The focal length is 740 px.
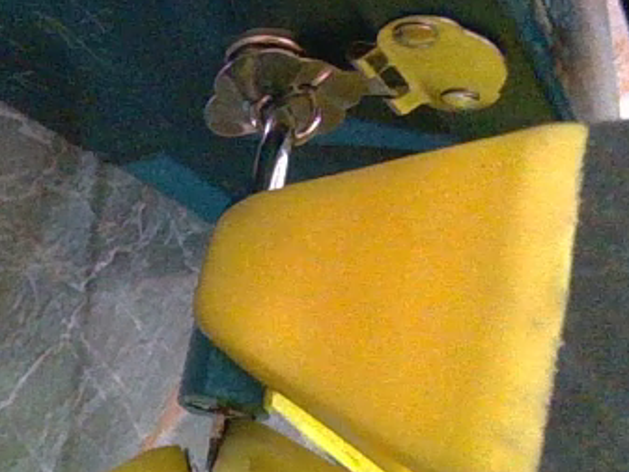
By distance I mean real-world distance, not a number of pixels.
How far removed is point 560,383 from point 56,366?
0.080m

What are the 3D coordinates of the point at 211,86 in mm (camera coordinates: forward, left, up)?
(101, 14, 21)

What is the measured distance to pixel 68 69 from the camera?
98 mm

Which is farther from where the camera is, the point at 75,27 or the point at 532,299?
the point at 75,27

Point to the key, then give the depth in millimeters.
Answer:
[273,155], 97 millimeters

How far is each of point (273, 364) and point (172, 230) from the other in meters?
0.071

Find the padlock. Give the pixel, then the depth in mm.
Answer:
(223, 372), 87 mm

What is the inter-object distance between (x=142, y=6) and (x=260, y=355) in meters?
0.043

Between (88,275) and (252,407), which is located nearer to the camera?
(252,407)

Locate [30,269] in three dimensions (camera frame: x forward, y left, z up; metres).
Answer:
(0.110, 0.044, -0.005)

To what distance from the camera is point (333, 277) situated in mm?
76

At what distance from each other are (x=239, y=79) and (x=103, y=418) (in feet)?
0.209

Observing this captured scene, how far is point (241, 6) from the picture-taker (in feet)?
0.274

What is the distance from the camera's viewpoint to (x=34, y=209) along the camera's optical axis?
0.112 m

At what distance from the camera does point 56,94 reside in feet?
0.345

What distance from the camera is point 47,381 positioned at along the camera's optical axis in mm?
111

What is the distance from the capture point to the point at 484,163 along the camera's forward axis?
71 mm

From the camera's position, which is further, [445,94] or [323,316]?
[445,94]

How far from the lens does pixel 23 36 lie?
0.299 ft
